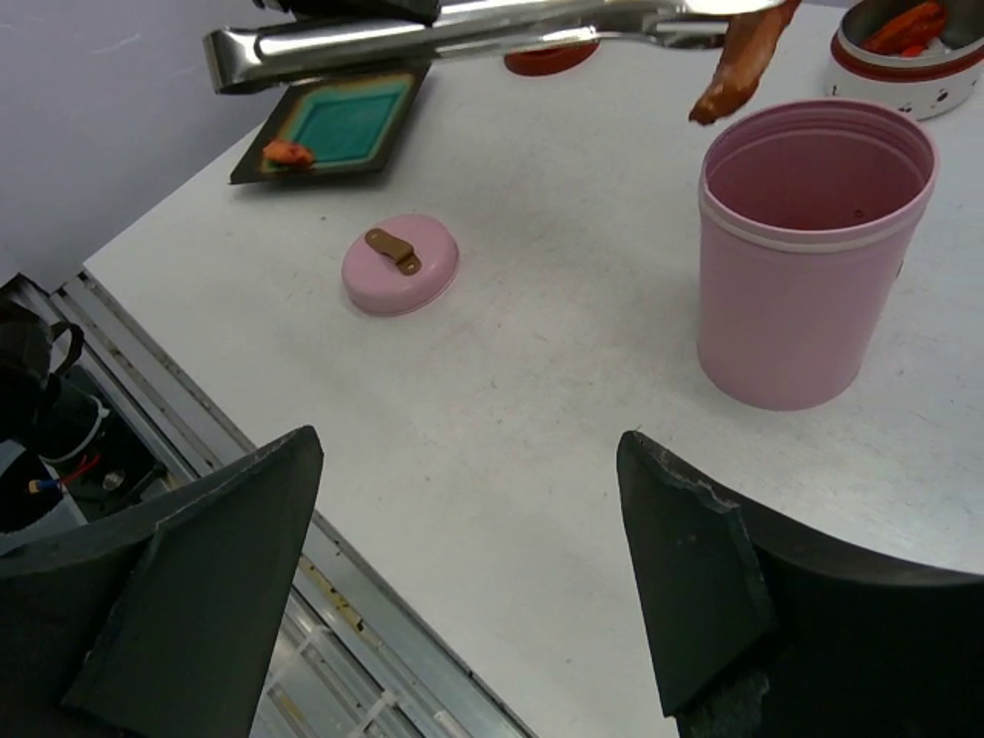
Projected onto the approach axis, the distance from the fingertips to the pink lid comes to 0.326 m.
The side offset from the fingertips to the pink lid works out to 0.074 m to the left.
